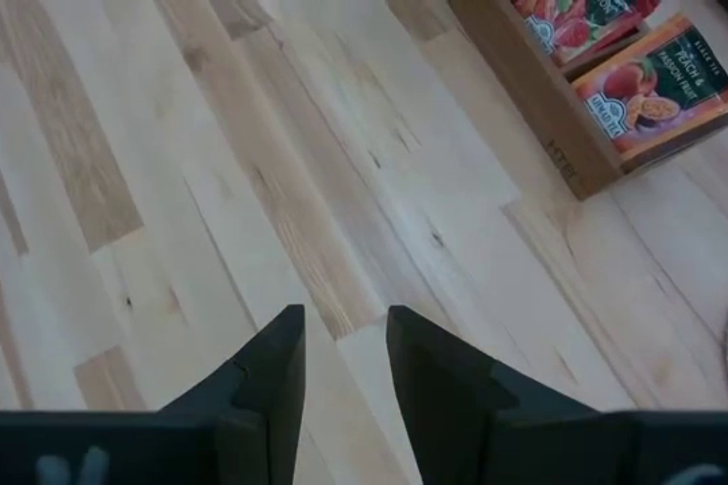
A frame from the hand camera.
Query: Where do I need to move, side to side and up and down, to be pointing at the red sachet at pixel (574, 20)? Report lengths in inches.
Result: right 6.8 inches, up 3.8 inches
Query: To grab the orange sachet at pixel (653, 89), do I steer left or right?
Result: right
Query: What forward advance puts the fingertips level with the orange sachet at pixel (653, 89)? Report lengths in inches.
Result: 7.7 inches
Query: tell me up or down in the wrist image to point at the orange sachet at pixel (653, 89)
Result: up
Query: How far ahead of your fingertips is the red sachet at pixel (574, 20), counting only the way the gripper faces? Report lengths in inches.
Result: 9.4 inches
